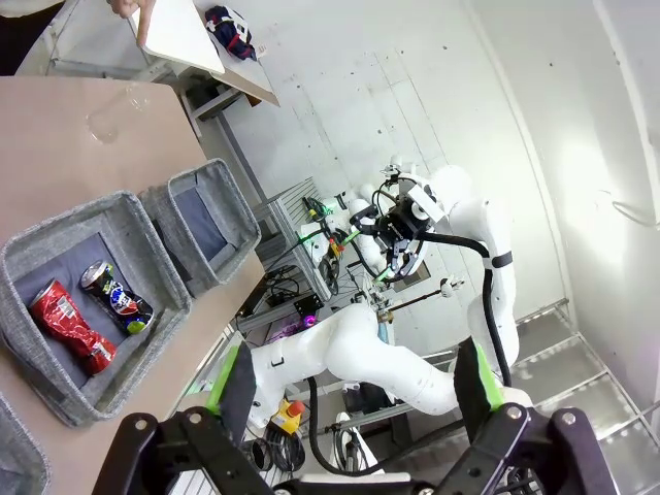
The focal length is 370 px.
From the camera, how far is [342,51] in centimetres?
312.7

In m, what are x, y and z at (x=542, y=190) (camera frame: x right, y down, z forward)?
(2.089, -0.632, 3.304)

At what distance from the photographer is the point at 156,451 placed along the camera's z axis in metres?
0.087

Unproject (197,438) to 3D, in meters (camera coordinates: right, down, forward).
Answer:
(-0.037, 0.051, 0.089)

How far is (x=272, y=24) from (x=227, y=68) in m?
1.613

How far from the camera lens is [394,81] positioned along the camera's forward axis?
10.456 ft

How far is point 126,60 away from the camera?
6.498 ft

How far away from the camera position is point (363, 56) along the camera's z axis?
3.131 m

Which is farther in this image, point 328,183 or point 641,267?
point 328,183

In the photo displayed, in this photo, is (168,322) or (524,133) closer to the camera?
(168,322)

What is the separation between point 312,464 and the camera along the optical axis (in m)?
1.052

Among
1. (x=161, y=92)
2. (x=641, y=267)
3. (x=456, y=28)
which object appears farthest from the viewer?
(x=456, y=28)

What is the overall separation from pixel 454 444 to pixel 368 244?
2.126 meters

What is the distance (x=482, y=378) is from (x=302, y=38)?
3.651 m

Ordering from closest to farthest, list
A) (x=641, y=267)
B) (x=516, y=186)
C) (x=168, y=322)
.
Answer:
(x=168, y=322) < (x=641, y=267) < (x=516, y=186)

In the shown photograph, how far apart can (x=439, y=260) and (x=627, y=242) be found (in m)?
1.858

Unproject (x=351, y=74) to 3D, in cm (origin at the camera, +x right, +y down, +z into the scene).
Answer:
(15.8, -165.8, 319.8)

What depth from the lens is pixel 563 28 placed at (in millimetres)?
1688

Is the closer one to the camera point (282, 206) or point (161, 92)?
point (161, 92)

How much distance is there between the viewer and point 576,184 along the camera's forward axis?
2.559 meters

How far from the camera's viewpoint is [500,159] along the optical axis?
10.869ft

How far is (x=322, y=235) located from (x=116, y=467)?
1.968 meters

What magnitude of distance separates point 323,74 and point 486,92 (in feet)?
5.099
